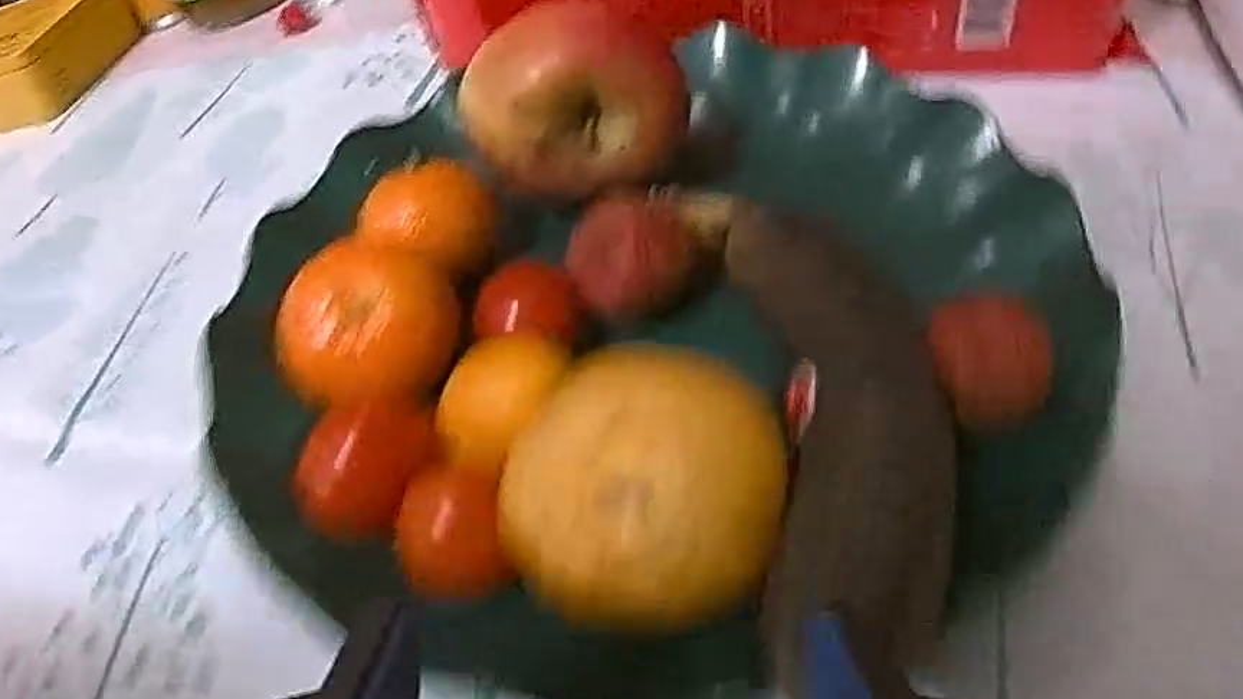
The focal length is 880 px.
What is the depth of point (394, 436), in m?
0.191
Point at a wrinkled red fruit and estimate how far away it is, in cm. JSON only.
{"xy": [633, 255], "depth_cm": 21.8}
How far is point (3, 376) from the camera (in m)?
0.275
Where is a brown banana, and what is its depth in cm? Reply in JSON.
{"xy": [862, 437], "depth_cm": 16.3}
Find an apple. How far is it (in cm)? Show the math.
Pixel: (574, 95)
Edges: (460, 124), (679, 71)
Apparent span = sqrt((679 - 460)**2 + (124 - 71)**2) = 225 px
Real span ~ 6.5 cm
Depth = focal length * real span / apparent span = 880 * 6.5 / 225 = 25.4 cm
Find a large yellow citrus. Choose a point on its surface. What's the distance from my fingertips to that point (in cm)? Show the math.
Where the fingertips would meet: at (621, 631), depth ~ 12.9 cm
Large yellow citrus: at (640, 485), depth ~ 15.4 cm
Ahead = object depth - fingertip depth = 15.4 - 12.9 = 2.5 cm
Right of the fingertips ~ 0.4 cm
Down from the fingertips ~ -2.0 cm
Straight-line distance = sqrt(ahead**2 + right**2 + down**2) = sqrt(2.5**2 + 0.4**2 + (-2.0)**2) = 3.2 cm
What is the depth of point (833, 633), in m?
0.111
